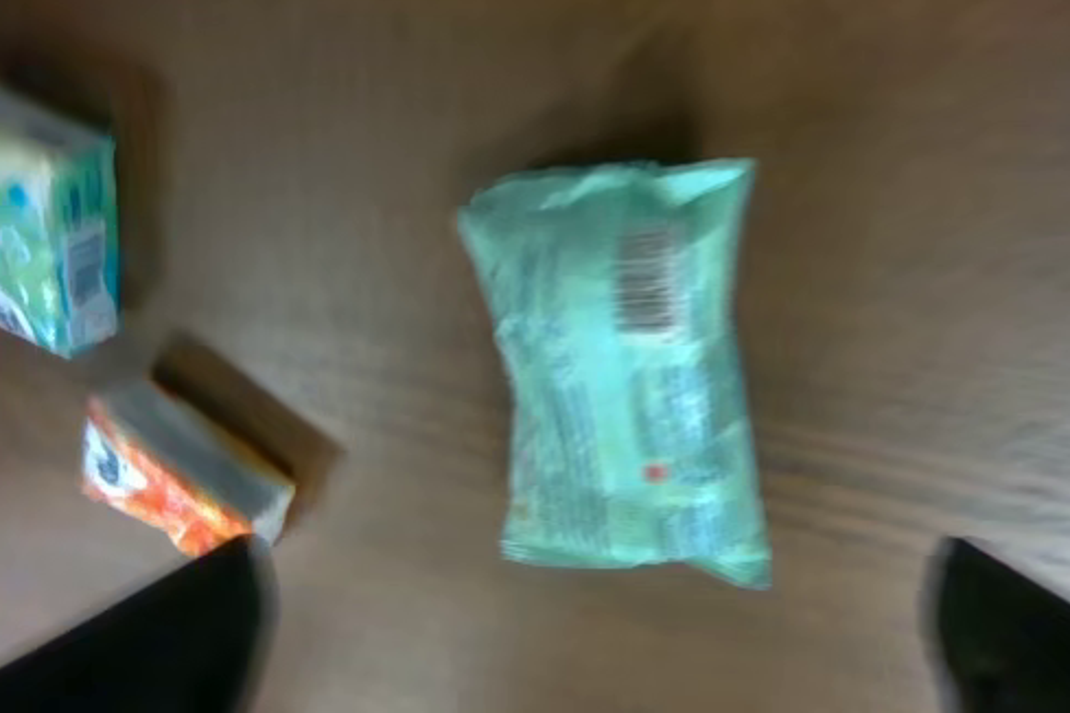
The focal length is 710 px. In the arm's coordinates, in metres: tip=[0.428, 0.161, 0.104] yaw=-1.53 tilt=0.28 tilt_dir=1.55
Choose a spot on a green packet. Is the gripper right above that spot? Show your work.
Green packet: pixel (600, 243)
Spot straight below the gripper: (683, 347)
Error right in the picture: about -0.020 m
Error up in the picture: about 0.021 m
Picture right, in the arm's axes = (cos(yaw), sin(yaw)) = (cos(-1.53), sin(-1.53)) = (0.041, -0.999)
Picture up, in the arm's axes = (-sin(yaw), cos(yaw)) = (0.999, 0.041)
Move = error right * picture right + error up * picture up = -0.020 * (0.041, -0.999) + 0.021 * (0.999, 0.041) = (0.020, 0.021) m
New position = tip + move = (0.428, 0.161) + (0.020, 0.021) = (0.448, 0.182) m
Distance to move = sqrt(0.020^2 + 0.021^2) = 0.029 m
Lined up (within 0.02 m)? 0.029 >= 0.02, so no
